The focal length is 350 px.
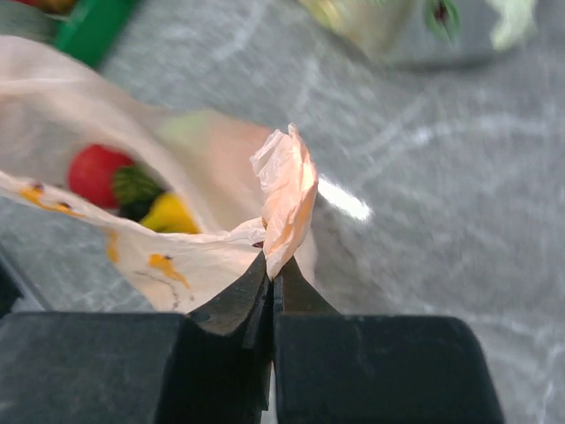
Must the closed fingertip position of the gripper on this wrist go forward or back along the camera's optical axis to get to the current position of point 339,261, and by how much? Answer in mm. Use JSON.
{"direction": "forward", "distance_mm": 204}

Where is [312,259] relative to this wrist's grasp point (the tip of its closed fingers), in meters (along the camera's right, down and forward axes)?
(0.029, 0.032, 0.211)

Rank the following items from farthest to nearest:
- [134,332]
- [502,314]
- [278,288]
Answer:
[502,314]
[278,288]
[134,332]

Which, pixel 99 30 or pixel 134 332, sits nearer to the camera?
pixel 134 332

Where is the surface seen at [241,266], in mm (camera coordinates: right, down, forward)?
(-24, 28, 176)

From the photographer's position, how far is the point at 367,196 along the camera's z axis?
13.99 inches

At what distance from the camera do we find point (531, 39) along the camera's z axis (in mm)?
329

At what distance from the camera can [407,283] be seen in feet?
1.072

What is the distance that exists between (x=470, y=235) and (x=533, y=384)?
0.423 ft

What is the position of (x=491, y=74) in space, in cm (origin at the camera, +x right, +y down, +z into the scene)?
(19.8, -13.3, 33.6)

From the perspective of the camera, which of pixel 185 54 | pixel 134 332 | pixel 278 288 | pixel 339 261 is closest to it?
pixel 134 332

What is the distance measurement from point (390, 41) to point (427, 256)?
0.204 meters

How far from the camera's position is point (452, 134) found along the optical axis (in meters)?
0.338

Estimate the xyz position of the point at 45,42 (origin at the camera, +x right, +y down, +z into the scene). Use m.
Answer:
(-0.340, -0.233, 0.478)

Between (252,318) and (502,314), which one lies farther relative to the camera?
(502,314)

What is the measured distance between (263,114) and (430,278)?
259 mm

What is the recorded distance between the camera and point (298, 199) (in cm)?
10.8

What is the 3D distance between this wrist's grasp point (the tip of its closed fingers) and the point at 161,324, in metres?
0.116

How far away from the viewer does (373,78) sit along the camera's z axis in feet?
1.236

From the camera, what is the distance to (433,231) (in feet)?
1.074

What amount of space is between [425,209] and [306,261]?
12.7 cm

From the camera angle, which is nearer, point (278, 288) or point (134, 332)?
point (134, 332)

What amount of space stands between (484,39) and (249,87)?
25.7cm

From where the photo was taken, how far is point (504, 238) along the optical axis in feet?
1.005

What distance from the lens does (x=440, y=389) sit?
1.16 inches

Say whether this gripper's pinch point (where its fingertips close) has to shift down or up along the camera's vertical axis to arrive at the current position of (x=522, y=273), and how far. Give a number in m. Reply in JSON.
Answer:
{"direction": "down", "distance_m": 0.036}

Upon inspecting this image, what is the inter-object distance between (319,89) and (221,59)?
0.491 feet
